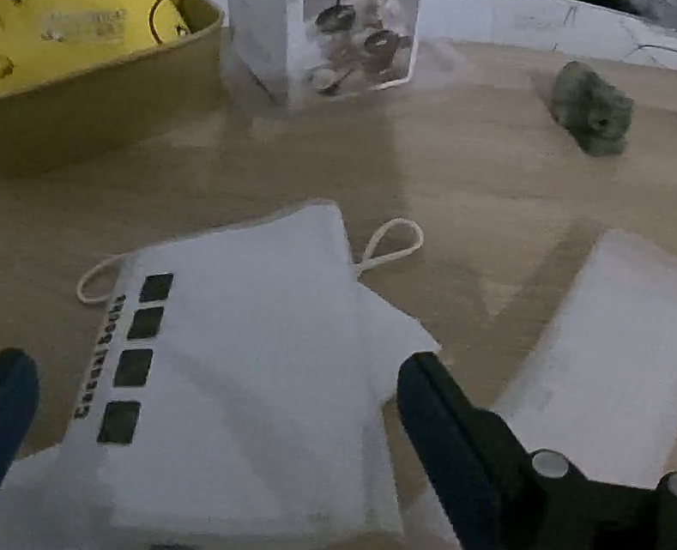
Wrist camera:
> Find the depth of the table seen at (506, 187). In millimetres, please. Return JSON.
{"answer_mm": 261}
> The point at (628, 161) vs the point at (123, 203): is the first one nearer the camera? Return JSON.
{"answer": false}
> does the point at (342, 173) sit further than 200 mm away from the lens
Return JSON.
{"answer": true}
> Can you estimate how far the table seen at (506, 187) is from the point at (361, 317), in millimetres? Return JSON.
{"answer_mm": 143}
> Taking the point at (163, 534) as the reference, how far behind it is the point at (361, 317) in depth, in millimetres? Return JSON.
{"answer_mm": 46}
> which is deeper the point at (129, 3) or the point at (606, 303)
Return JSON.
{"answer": "point at (129, 3)"}
